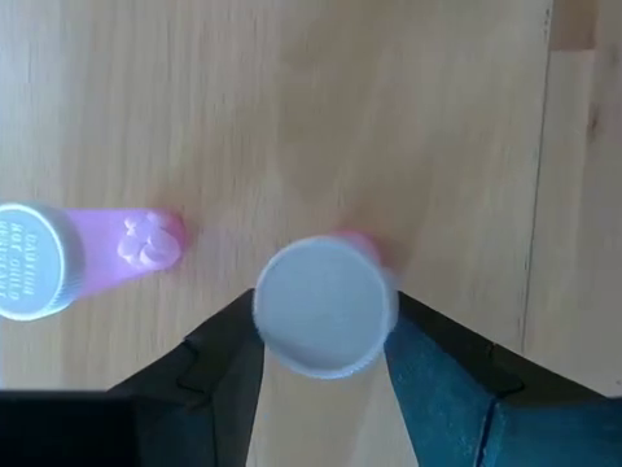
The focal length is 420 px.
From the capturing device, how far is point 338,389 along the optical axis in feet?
0.472

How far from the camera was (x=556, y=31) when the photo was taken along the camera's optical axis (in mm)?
255

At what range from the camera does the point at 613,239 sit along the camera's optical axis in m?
0.261

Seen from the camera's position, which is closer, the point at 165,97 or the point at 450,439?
the point at 450,439

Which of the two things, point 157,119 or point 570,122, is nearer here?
point 157,119

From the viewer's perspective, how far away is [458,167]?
132 millimetres

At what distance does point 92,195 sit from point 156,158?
30 mm

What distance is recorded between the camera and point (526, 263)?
0.131 m

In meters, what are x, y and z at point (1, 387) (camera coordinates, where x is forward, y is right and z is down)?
(0.167, -0.128, 0.064)

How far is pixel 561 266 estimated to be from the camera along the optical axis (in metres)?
0.268

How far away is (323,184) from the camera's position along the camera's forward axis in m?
0.139

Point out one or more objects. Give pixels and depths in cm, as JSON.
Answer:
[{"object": "white cap", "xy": [322, 311], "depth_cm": 8.5}]

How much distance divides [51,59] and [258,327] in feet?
0.451

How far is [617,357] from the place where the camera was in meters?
0.267

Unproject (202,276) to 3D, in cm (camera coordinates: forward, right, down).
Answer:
(14.8, -3.9, 1.5)

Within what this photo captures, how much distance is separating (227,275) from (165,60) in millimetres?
78

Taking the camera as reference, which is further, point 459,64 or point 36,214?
point 459,64

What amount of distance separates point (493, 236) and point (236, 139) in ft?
0.290
